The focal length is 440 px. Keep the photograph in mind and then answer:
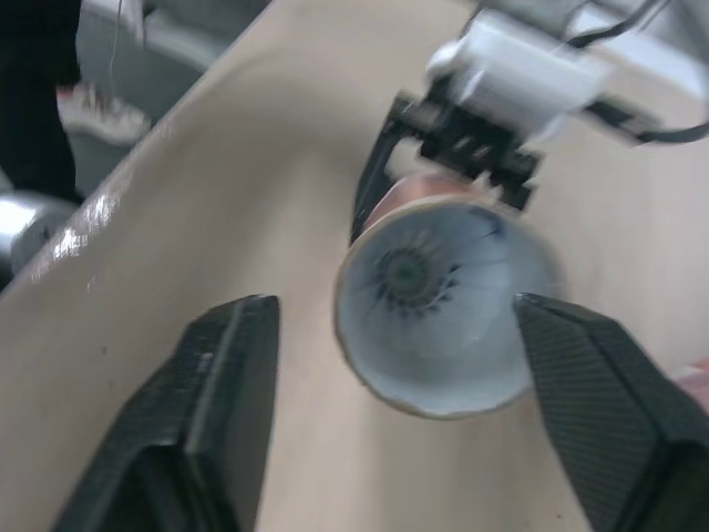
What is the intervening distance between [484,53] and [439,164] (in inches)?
2.38

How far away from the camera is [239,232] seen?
22.6 cm

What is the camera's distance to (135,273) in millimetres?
197

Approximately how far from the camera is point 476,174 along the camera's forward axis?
0.185 meters

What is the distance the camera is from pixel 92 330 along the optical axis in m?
0.179

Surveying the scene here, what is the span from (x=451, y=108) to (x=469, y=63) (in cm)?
3.0

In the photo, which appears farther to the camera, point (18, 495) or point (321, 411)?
point (321, 411)

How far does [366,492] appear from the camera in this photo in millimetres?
181

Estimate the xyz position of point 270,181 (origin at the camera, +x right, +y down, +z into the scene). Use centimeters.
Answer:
(-5.0, -4.9, 24.9)

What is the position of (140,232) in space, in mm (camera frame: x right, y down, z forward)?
(-105, -17, 209)

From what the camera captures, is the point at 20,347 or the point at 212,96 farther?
the point at 212,96

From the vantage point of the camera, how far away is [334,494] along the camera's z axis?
17.7cm

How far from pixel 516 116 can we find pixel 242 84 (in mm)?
199

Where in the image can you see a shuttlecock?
(415, 272)

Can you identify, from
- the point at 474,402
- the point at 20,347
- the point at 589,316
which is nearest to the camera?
the point at 589,316

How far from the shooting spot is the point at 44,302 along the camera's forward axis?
0.179m

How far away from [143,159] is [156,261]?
0.065 meters

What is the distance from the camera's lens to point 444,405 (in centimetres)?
12.1
